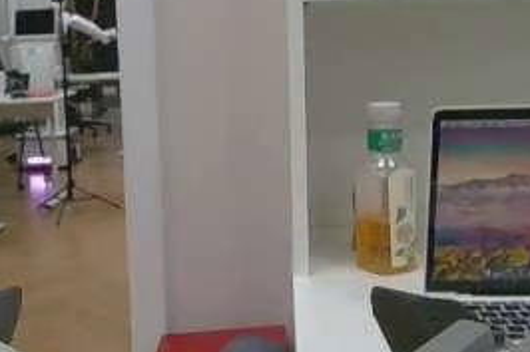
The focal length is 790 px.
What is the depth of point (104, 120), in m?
6.606
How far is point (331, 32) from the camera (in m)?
1.129
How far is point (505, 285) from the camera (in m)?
0.806
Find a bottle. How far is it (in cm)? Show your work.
Location: (387, 181)
Edges: (385, 102), (385, 273)
Apparent size = 273 - 102 = 171 px
True size ≈ 20.1 cm
Distance from the camera = focal length × true size / apparent size = 790 × 20.1 / 171 = 92.9 cm
